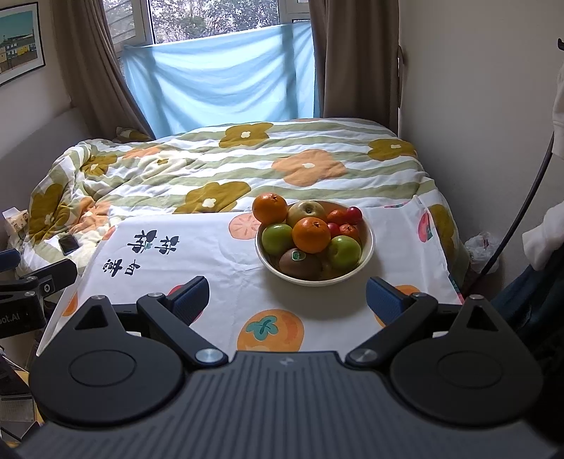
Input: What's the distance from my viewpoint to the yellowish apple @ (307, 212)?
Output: 44.3 cm
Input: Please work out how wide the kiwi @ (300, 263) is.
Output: 4.0 cm
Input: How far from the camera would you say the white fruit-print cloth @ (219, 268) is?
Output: 44.0 cm
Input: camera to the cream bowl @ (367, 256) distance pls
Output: 39.8 cm
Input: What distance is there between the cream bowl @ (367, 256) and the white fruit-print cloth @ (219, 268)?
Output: 24.9 cm
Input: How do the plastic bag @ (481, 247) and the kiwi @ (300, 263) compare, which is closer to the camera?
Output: the kiwi
